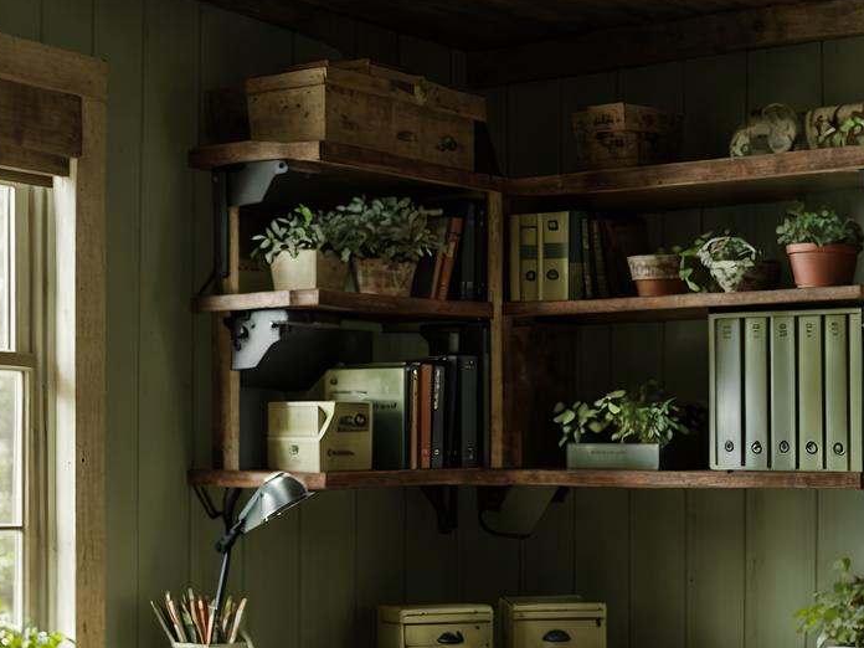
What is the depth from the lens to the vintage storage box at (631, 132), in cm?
451.6
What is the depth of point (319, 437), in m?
4.12
